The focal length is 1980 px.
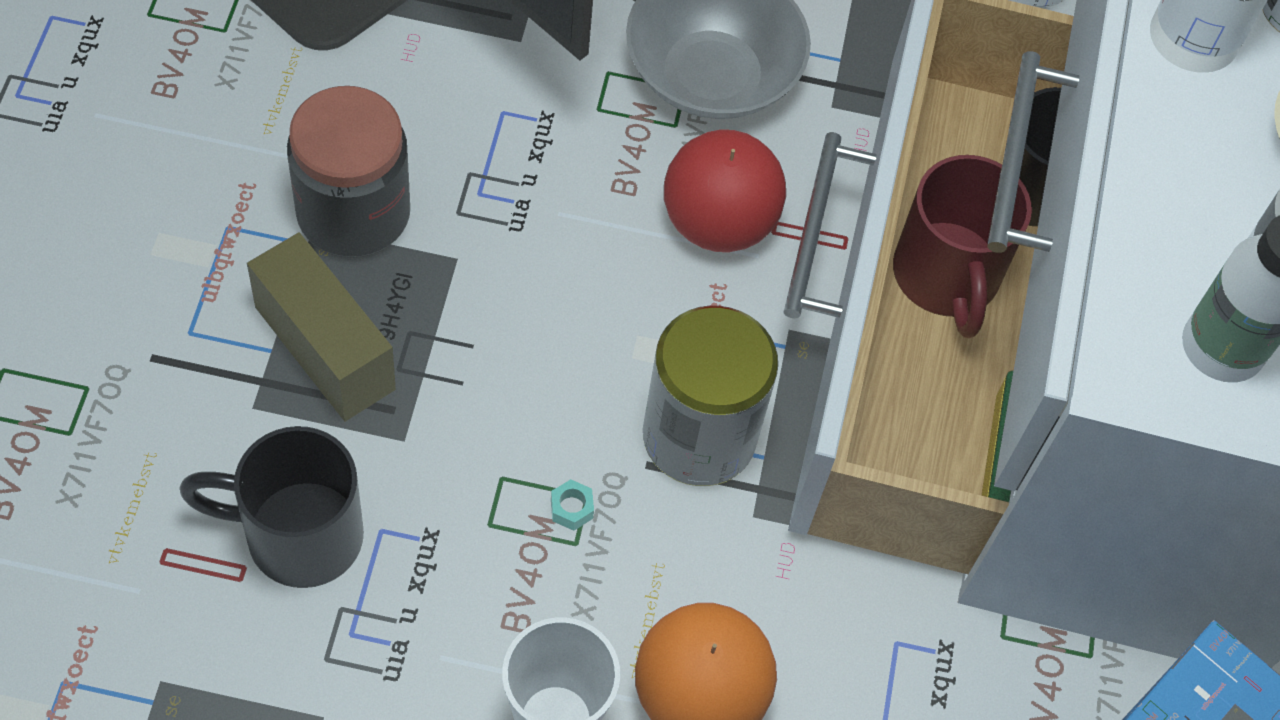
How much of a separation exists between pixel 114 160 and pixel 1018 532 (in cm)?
65.4

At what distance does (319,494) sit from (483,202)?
242 millimetres

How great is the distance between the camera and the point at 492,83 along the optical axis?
139.7cm

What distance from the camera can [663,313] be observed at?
131.8 cm

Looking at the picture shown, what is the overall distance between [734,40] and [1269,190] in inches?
18.21

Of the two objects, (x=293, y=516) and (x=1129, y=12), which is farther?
(x=293, y=516)

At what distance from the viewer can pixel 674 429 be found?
1201 mm

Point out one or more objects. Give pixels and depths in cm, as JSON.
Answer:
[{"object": "bowl", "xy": [719, 52], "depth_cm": 141.9}, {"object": "mug", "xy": [291, 499], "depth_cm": 123.1}]

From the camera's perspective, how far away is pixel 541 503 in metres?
1.246

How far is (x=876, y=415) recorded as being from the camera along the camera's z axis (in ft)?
4.199

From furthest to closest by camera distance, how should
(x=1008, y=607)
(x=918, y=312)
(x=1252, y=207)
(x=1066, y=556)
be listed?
(x=918, y=312), (x=1008, y=607), (x=1066, y=556), (x=1252, y=207)

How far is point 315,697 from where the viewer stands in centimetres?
117.6

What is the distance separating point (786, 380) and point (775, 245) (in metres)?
0.104

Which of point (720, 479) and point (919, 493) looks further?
point (720, 479)

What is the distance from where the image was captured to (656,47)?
140.8cm

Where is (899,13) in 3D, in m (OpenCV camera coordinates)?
(0.191, -0.255, 1.453)

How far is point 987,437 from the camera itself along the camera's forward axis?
1.278m

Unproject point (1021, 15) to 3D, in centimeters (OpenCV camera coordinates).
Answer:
(25.7, -23.2, 133.2)
